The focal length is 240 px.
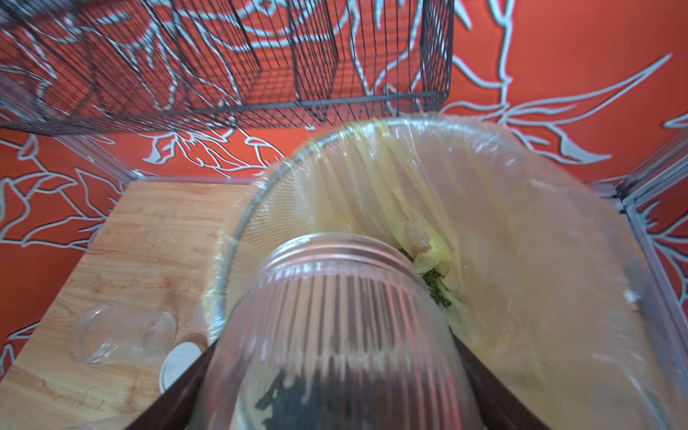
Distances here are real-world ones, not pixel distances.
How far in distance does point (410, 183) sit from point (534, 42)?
234mm

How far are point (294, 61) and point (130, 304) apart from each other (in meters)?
0.569

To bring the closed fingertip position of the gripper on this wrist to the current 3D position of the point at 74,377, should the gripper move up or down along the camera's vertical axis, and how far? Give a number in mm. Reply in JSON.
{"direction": "down", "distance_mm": 251}

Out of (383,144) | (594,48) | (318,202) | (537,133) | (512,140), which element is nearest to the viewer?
(512,140)

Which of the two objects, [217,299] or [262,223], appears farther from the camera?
[262,223]

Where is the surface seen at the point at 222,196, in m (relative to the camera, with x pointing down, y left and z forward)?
(-0.033, 0.291, 0.612)

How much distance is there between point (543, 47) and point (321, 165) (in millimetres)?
306

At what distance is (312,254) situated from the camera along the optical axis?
81mm

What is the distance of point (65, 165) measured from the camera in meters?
0.610

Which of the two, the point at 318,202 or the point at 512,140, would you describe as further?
the point at 318,202

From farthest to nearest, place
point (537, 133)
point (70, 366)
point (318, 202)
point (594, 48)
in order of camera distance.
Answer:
point (70, 366) → point (537, 133) → point (594, 48) → point (318, 202)

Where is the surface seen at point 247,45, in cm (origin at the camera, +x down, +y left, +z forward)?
(-22.2, 13.0, 34.8)

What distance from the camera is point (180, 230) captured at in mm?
586

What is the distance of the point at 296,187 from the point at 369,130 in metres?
0.084

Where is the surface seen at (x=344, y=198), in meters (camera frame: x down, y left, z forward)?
(-0.012, -0.008, 0.274)

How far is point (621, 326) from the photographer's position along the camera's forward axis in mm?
101

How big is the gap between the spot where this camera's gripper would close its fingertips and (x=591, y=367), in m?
0.110

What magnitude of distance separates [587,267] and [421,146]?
132mm

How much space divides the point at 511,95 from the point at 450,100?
0.080 metres

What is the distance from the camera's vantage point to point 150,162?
67.6 cm

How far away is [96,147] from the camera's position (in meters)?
0.646

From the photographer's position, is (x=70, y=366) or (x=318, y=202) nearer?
(x=318, y=202)

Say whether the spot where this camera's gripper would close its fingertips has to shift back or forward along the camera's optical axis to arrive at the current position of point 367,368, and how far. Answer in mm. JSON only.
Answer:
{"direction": "back", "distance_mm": 36}

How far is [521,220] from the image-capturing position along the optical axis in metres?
0.150

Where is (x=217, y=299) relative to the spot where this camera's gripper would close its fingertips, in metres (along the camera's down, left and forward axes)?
(0.007, 0.084, 0.073)

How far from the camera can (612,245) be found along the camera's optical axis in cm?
11.5

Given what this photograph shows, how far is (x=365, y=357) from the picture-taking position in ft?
0.198
